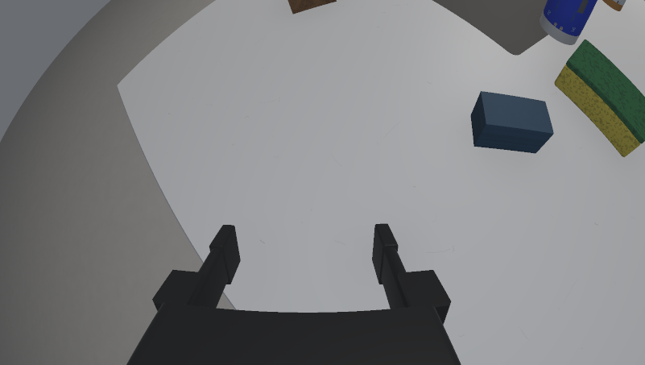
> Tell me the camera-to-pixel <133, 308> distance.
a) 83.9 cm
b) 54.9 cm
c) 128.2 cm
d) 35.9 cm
a)
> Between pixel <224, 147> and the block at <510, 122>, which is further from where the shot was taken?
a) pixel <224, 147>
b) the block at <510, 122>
a)
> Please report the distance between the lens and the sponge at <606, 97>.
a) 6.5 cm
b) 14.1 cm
b)
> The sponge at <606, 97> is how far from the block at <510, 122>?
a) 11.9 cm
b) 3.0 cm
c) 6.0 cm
a)
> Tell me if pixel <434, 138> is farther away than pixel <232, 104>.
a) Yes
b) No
b)
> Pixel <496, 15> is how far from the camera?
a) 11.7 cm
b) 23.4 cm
b)
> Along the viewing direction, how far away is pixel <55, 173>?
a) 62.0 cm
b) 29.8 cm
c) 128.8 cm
c)
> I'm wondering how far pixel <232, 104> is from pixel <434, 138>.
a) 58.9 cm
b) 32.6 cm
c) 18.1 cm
c)
